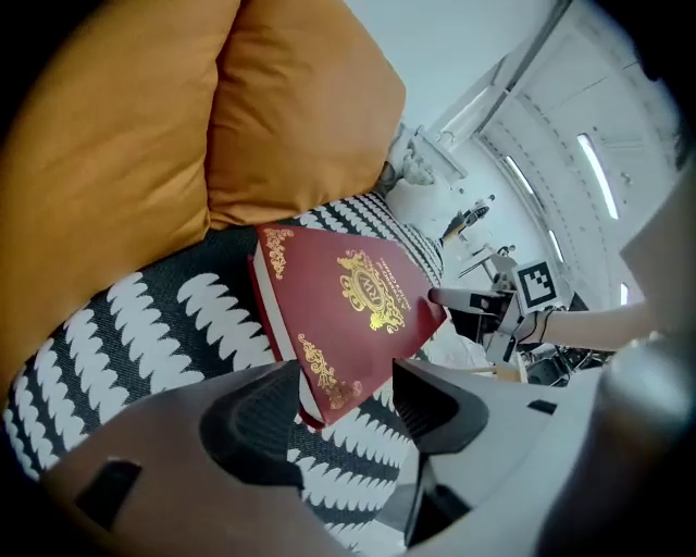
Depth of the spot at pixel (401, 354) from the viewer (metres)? 0.154m
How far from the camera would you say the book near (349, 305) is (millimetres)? 151mm
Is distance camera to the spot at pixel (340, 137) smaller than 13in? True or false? true
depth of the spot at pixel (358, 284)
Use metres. 0.174m
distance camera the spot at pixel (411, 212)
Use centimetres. 45.6cm
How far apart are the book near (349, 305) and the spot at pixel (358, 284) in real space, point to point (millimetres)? 31mm
